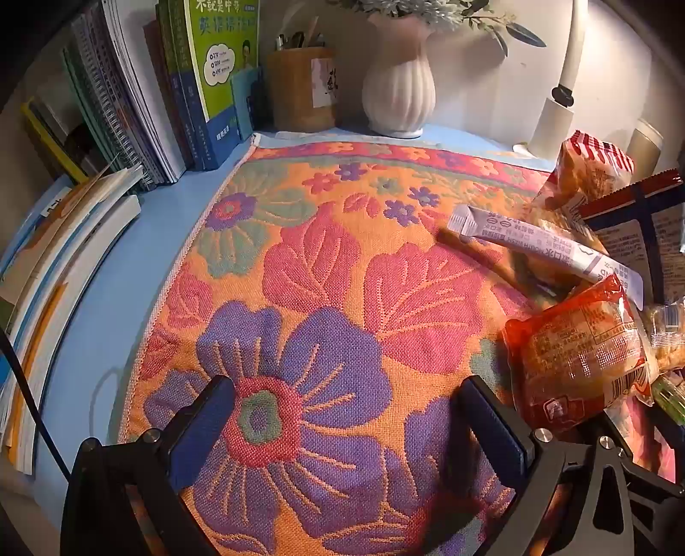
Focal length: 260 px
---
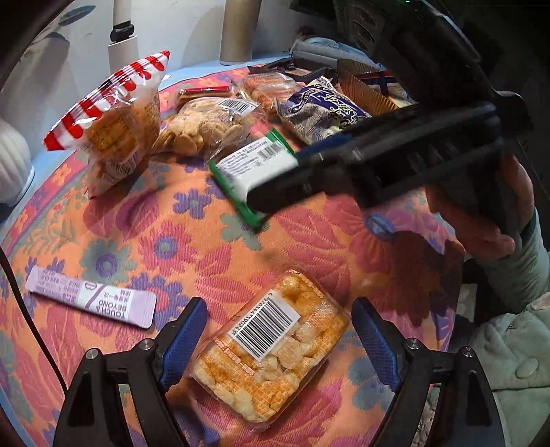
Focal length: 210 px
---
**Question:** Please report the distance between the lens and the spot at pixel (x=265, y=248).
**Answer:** Close to 147 mm.

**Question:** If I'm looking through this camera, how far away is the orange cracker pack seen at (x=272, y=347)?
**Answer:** 92 mm.

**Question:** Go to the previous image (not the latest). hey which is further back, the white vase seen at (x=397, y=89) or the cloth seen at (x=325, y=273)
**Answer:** It's the white vase.

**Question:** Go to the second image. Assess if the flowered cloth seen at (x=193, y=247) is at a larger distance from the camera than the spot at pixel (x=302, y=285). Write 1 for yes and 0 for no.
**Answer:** 1

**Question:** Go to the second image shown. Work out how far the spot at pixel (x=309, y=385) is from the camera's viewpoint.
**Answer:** About 111 mm.

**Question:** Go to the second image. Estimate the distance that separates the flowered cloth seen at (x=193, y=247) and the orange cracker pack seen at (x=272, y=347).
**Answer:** 85 mm or so.

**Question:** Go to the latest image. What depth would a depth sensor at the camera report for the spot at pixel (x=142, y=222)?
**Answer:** Maybe 137 mm.

